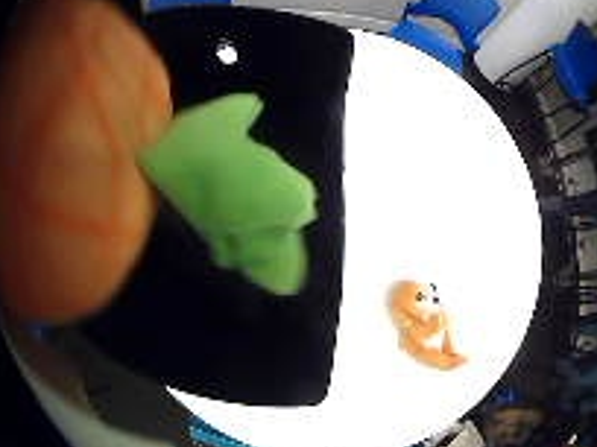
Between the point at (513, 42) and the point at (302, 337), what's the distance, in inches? Roughly 90.6 inches.
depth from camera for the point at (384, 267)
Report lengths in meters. 0.395 meters, roughly.
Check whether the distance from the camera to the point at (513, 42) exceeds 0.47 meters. yes
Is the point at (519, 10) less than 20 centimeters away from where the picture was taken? no
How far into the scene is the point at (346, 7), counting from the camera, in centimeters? Approximately 115.1 centimeters.
